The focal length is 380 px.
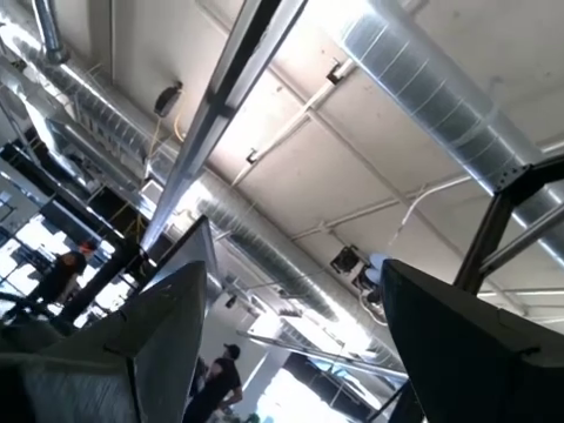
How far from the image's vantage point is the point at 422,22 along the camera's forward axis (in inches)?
76.66

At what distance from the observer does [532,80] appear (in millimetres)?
1896

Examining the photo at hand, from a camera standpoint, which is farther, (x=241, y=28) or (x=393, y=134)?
(x=393, y=134)

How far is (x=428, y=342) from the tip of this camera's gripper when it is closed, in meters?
0.040

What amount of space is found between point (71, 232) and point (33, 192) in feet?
2.224

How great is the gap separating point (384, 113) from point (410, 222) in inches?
43.37

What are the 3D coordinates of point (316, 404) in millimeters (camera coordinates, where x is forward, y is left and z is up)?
(4731, -424, -2404)

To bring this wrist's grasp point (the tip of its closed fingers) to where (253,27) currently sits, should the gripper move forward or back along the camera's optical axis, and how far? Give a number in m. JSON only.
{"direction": "forward", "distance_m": 1.336}

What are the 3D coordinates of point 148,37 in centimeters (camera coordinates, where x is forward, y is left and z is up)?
(312.2, 112.1, 146.5)

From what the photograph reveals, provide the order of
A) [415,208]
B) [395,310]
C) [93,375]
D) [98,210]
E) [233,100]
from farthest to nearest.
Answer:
[98,210]
[415,208]
[233,100]
[395,310]
[93,375]

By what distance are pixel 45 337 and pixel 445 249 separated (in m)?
3.327

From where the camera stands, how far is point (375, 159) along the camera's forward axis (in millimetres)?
2915

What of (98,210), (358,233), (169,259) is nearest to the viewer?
(169,259)

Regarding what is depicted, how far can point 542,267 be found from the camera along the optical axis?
2538 mm

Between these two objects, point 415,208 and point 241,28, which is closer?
point 241,28

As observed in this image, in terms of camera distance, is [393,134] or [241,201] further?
[241,201]

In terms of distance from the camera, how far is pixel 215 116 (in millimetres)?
2100

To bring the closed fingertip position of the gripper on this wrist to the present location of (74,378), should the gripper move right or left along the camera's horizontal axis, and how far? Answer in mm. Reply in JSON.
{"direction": "left", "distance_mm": 26}

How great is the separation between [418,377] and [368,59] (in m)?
1.763

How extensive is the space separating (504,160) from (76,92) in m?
3.923

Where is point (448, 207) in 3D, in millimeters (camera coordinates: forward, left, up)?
(2903, -1222, 30)

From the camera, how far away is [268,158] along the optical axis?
11.811 feet

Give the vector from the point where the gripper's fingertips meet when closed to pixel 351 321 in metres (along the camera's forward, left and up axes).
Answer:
(4.150, -0.762, -1.195)

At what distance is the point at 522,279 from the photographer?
8.912 ft

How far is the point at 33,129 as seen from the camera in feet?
15.370

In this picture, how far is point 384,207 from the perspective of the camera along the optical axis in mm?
3279

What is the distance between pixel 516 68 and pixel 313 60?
3.728ft
